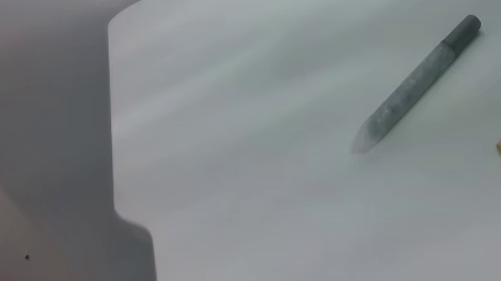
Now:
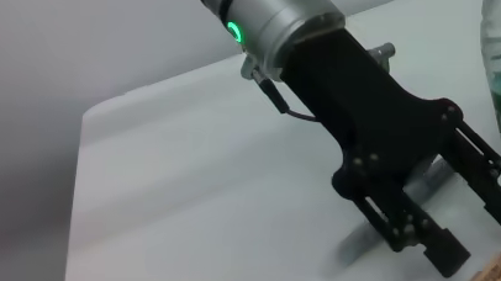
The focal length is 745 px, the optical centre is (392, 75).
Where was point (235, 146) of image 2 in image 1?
[256, 36]
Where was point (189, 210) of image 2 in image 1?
[220, 104]
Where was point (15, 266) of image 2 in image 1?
[72, 177]
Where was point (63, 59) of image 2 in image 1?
out of view
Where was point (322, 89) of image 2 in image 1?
moved
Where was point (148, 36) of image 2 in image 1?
out of view
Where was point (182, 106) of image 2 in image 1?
[199, 3]
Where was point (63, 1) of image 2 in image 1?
out of view
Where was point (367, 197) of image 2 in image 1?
moved
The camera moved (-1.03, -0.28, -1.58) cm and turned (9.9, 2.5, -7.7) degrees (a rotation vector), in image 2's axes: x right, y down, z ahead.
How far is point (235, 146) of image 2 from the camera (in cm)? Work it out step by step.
In image 1: (256, 36)
Lens distortion: small
With the camera's turn undone = (256, 36) rotated by (-9.9, -2.5, 7.7) degrees = (219, 145)
Disparity in x = 219 - 235 = -16 px
Pixels from centre = 219 - 392 = -173 px
Depth = (focal length × move right - pixels from centre × move ahead) / disparity = (745 × (-1.03) - (-173) × (-1.58)) / (-16) = (-767.35 - 273.34) / (-16) = -1040.69 / (-16) = 65.0 cm
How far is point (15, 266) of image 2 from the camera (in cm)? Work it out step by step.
In image 1: (72, 177)
Lens distortion: too large to triangulate
Estimated depth ≈ 88.3 cm
